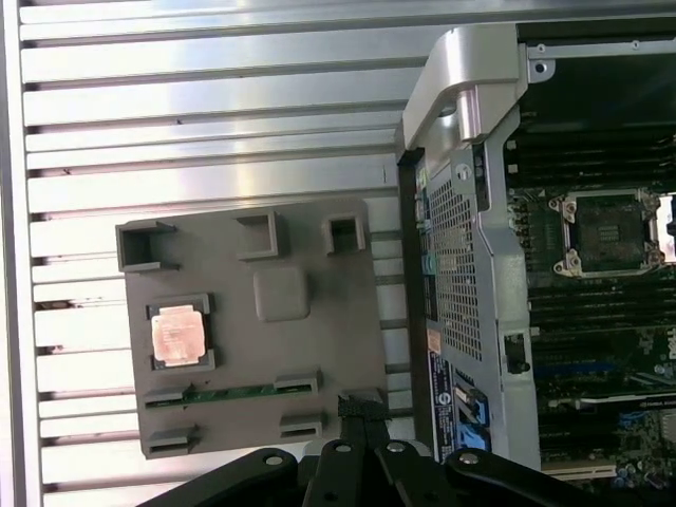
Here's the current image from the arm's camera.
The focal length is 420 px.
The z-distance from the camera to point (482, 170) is 9 inches.
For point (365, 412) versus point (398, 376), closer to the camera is point (365, 412).
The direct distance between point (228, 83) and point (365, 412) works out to 13 inches.
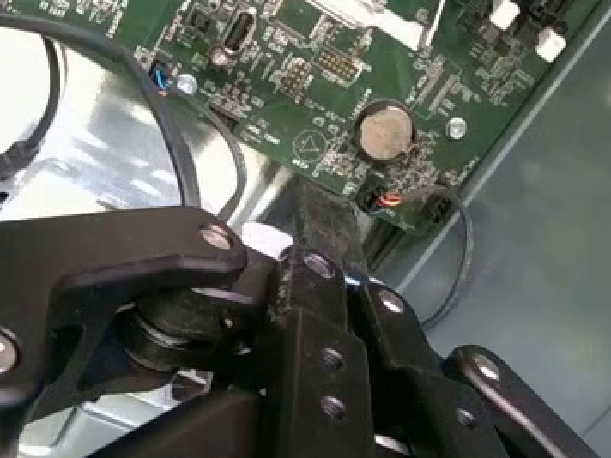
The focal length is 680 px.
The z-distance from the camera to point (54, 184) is 7 inches.
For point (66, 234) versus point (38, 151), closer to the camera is point (66, 234).
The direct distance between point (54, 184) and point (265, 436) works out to 4 inches.
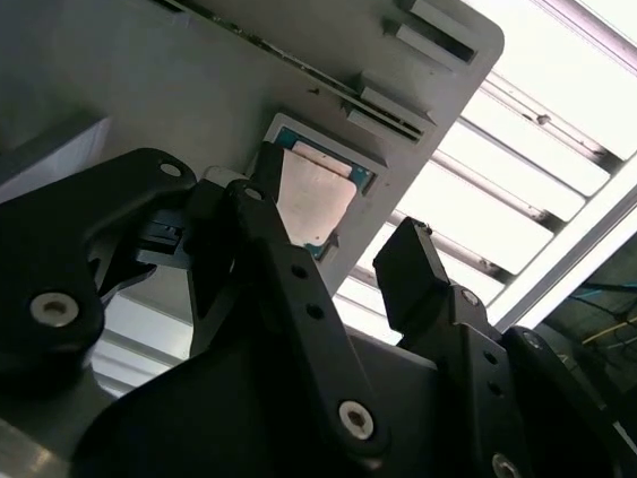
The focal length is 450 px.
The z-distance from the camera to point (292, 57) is 7 inches.
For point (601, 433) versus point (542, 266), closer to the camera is point (601, 433).
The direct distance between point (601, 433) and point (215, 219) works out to 4 inches.
